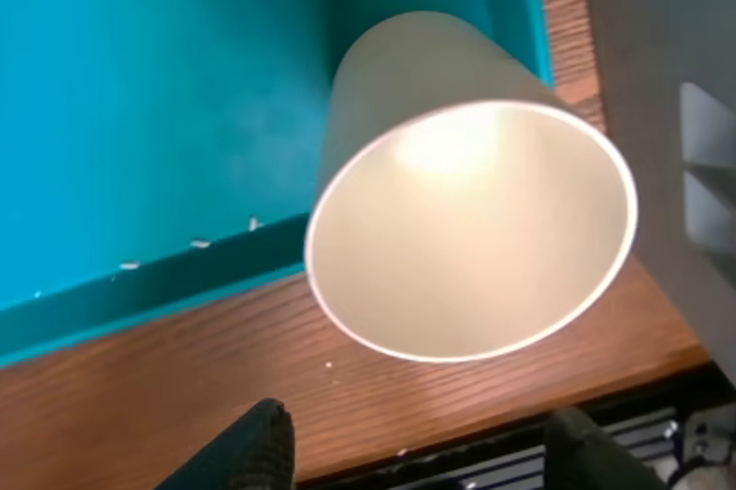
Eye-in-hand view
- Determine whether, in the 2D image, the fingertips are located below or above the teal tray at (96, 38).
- below
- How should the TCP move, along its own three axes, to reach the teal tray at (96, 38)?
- left by 0.096 m, up by 0.045 m, forward by 0.109 m
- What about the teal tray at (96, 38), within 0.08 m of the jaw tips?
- no
